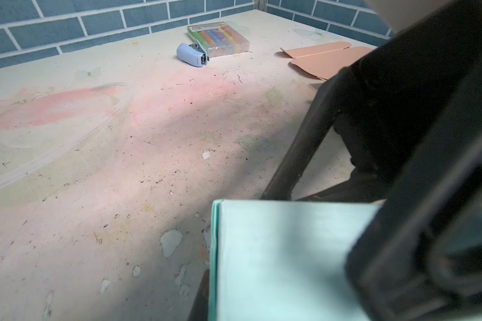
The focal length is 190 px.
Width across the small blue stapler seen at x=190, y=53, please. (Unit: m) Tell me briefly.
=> Close to 0.046 m.
